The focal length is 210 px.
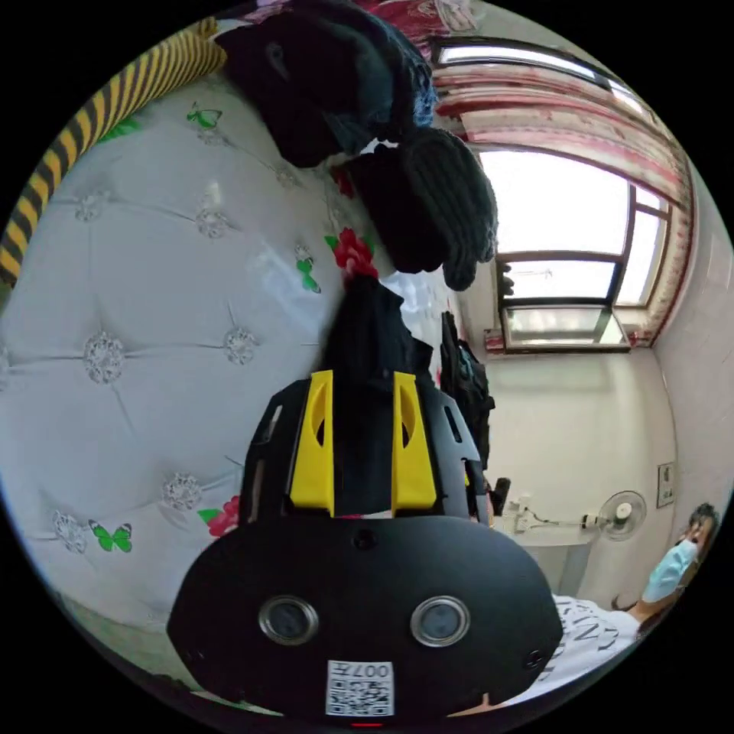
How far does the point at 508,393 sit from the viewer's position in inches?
90.25

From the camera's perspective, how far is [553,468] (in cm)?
165.0

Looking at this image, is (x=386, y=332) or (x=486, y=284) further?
(x=486, y=284)

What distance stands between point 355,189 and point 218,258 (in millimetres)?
433

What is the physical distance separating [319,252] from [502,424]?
2595 millimetres

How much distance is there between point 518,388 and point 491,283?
4.224 ft

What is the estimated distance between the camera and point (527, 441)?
76.64 inches

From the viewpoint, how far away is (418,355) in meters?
0.710

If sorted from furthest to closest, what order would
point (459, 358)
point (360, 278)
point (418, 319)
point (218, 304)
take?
point (459, 358), point (418, 319), point (360, 278), point (218, 304)

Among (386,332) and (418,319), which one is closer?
(386,332)

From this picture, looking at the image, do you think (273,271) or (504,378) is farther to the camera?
(504,378)

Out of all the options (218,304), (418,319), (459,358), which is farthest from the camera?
(459,358)

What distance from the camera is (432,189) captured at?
1.137 feet

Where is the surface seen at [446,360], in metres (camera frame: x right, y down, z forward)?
(0.424, -0.070, 1.156)

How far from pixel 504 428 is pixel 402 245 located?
2.411m

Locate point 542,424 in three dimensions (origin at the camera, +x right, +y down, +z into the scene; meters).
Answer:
(1.936, 0.583, 1.928)

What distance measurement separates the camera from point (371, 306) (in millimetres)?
416

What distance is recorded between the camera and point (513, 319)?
2343 mm

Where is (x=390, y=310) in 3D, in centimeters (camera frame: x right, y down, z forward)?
(4.9, -15.9, 53.5)

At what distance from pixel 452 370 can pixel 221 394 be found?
114.7 cm

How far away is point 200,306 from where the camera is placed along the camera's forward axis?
170 mm

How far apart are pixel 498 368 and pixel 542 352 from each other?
0.600 meters

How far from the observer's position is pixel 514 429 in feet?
6.867
